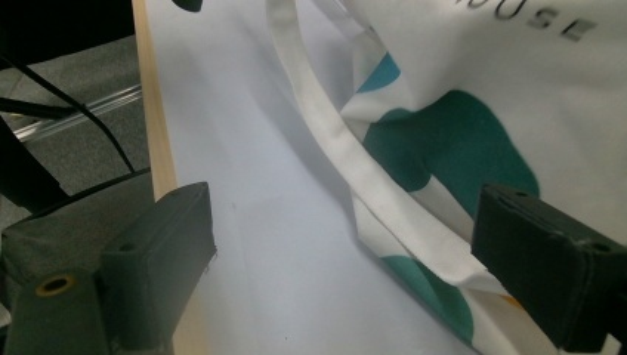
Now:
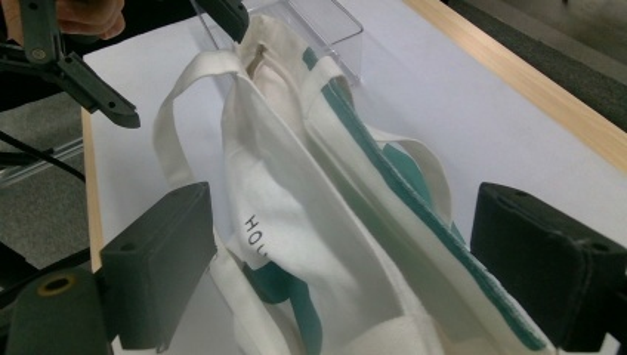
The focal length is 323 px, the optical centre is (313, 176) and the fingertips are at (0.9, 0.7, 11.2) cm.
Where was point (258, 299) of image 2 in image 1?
[390, 181]
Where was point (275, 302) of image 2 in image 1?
[412, 190]
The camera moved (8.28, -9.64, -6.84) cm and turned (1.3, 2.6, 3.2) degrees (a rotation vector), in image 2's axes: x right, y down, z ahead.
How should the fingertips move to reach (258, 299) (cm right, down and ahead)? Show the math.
In image 1: (390, 181)
Lens distortion: small
Corrected for the turn = (390, 181) rotated by (-1.3, -2.6, -3.2) degrees = (375, 184)
Parallax in x = 375 - 258 = 117 px
Pixels from centre = 375 - 313 = 62 px
Depth = (focal length * move right - pixels from centre * move ahead) / parallax = (323 * 8.28 - 62 * (-6.84)) / 117 = (2674.44 - (-424.08)) / 117 = 3098.52 / 117 = 26.5 cm
Right of the camera = (x - centre x) * depth / focal length = (258 - 313) * 26.5 / 323 = -4.5 cm
Down from the camera = (y - centre y) * depth / focal length = (299 - 176) * 26.5 / 323 = 10.1 cm
Offset = (right, down, depth) - fingertips = (-4.5, 10.1, 26.5) - (0.9, 0.7, 11.2) = (-5.4, 9.4, 15.3) cm
If I closed now, would that point be between the fingertips? no
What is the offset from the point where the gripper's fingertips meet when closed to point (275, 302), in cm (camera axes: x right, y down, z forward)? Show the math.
In image 1: (412, 190)
Lens distortion: small
Corrected for the turn = (412, 190) rotated by (-1.3, -2.6, -3.2) degrees = (397, 192)
Parallax in x = 397 - 275 = 122 px
Pixels from centre = 397 - 313 = 84 px
Depth = (focal length * move right - pixels from centre * move ahead) / parallax = (323 * 8.28 - 84 * (-6.84)) / 122 = (2674.44 - (-574.56)) / 122 = 3249 / 122 = 26.6 cm
Right of the camera = (x - centre x) * depth / focal length = (275 - 313) * 26.6 / 323 = -3.1 cm
Down from the camera = (y - centre y) * depth / focal length = (302 - 176) * 26.6 / 323 = 10.4 cm
Offset = (right, down, depth) - fingertips = (-3.1, 10.4, 26.6) - (0.9, 0.7, 11.2) = (-4.0, 9.7, 15.4) cm
If I closed now, would that point be between the fingertips? no
